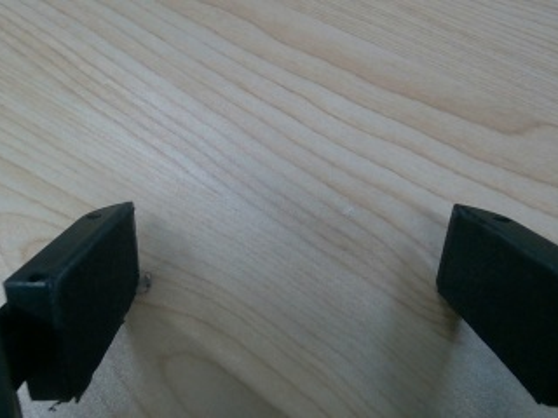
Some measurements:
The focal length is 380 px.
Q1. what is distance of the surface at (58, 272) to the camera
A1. 2.3 inches

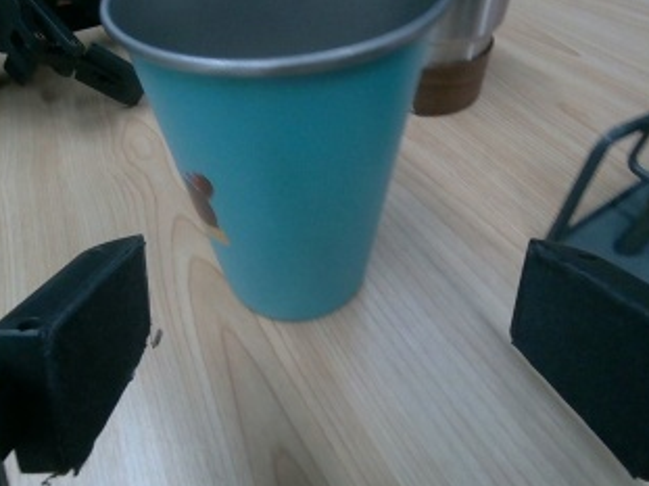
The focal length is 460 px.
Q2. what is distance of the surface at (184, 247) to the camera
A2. 8.0 inches

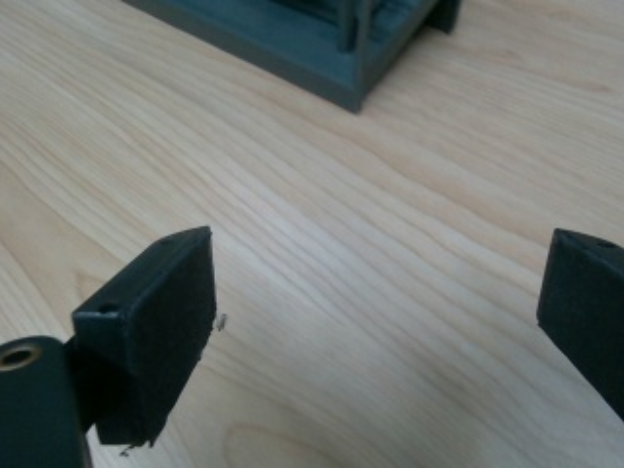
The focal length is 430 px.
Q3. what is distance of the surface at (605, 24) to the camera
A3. 9.4 inches

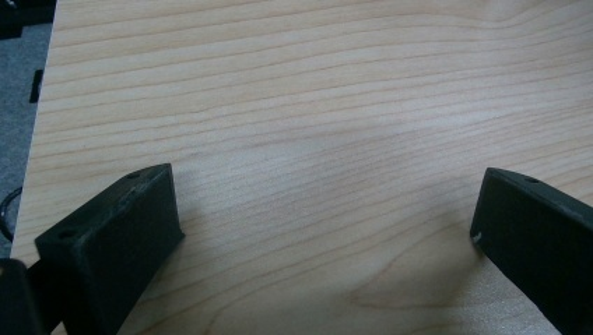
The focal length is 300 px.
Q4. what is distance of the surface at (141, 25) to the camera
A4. 5.3 inches

